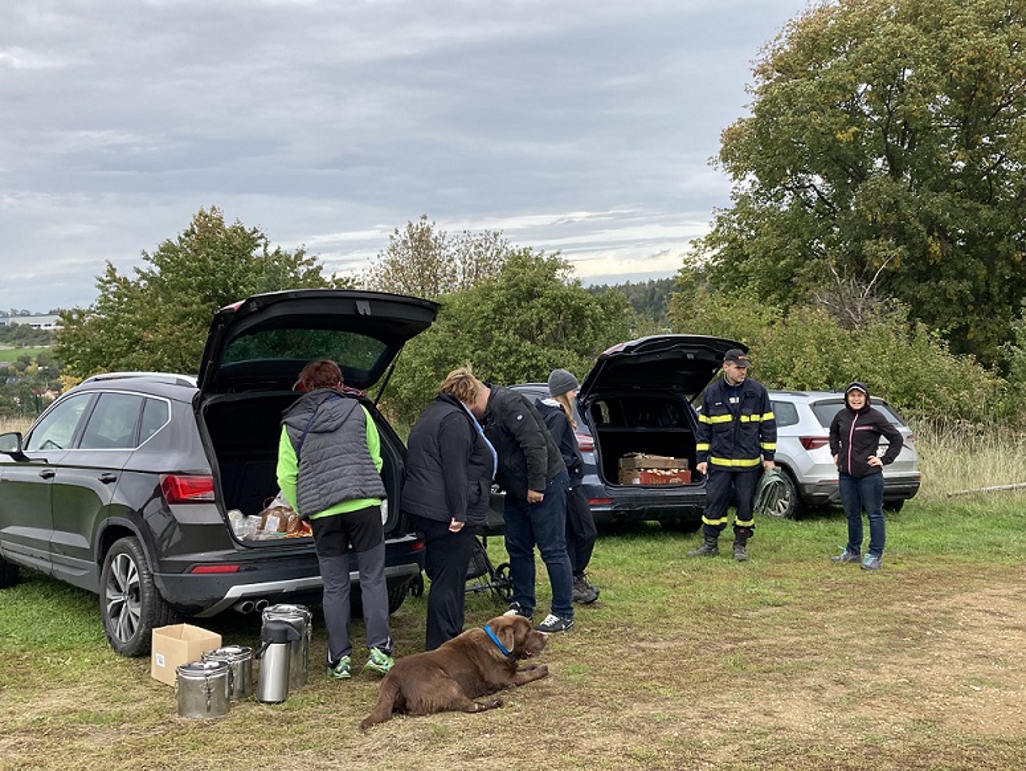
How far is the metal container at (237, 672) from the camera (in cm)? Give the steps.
Endpoints: (233, 645), (233, 700)
Physical size ≈ 27.2 cm
Apparent size = 700 - 645 = 55 px
Focal length ≈ 1020 px
Distance = focal length · physical size / apparent size = 1020 · 27.2 / 55 = 504.4 cm
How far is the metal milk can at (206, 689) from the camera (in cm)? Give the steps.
Endpoints: (202, 660), (202, 719)
Physical size ≈ 27.2 cm
Apparent size = 719 - 660 = 59 px
Distance = focal length · physical size / apparent size = 1020 · 27.2 / 59 = 470.2 cm
